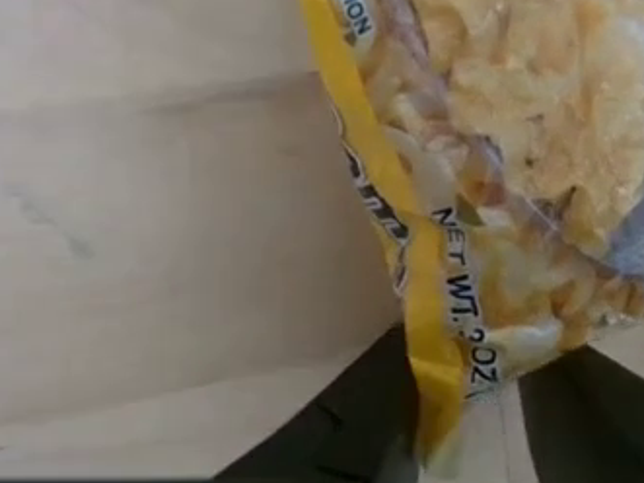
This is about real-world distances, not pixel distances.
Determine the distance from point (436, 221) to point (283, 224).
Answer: about 3.7 centimetres
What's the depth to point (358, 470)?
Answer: about 5.9 centimetres
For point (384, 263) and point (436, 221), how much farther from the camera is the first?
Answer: about 3.4 centimetres
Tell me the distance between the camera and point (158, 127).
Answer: about 10.1 centimetres
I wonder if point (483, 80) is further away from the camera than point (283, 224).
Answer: no
